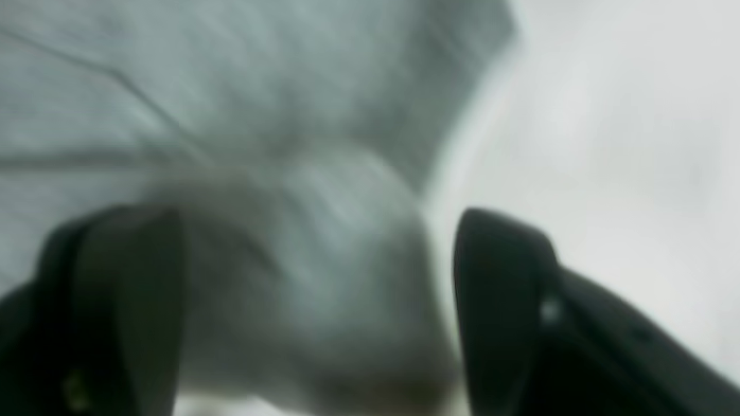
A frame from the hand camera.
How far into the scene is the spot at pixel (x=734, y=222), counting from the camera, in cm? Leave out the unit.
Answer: 17.1
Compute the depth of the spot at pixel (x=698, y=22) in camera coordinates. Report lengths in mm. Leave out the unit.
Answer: 174
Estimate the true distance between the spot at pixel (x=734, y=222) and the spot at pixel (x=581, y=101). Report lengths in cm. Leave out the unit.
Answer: 5.4
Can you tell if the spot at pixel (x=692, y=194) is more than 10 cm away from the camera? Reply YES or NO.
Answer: YES
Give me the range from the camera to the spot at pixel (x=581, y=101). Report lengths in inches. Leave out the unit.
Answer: 6.9
